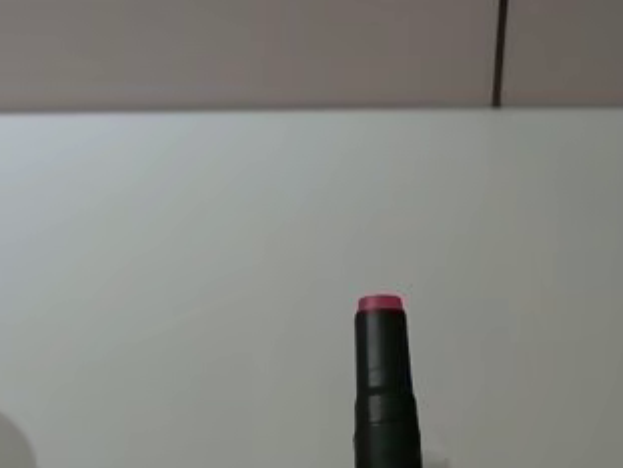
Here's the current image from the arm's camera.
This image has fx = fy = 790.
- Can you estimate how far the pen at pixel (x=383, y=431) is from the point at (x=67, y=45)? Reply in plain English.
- My estimate is 0.401 m.
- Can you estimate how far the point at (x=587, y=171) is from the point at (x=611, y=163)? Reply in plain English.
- My estimate is 0.016 m.
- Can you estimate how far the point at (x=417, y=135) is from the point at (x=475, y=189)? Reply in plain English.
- My estimate is 0.051 m.
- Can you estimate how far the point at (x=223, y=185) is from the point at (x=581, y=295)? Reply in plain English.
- My estimate is 0.195 m.
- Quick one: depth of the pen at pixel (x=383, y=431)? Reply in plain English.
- I'd estimate 0.165 m.
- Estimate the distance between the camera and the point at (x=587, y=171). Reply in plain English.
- I'd estimate 0.426 m.
